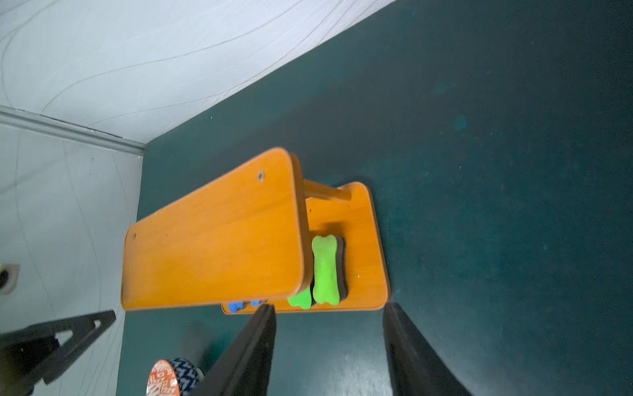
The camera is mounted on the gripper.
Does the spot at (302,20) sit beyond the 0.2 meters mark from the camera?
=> Yes
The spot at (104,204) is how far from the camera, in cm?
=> 61.1 centimeters
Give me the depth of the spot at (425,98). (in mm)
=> 257 millimeters
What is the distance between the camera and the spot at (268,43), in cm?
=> 37.8 centimeters
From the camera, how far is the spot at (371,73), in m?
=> 0.302 meters
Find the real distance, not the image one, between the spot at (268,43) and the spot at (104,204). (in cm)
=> 62.0 centimeters
